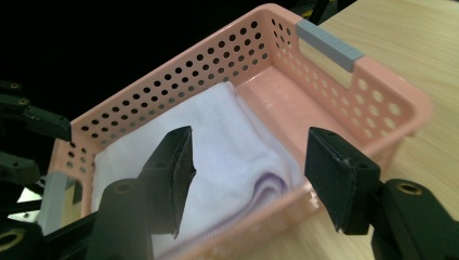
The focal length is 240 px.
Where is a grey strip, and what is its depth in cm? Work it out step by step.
Location: (328, 44)
Opposite edges: (322, 52), (332, 35)
Size in the image = √((332 - 322)² + (52 - 35)²) = 20 px
True size ≈ 1.6 cm
Depth = focal length × true size / size in the image = 240 × 1.6 / 20 = 19.2 cm
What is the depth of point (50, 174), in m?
0.234
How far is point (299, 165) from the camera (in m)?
0.231
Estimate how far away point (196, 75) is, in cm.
30.0
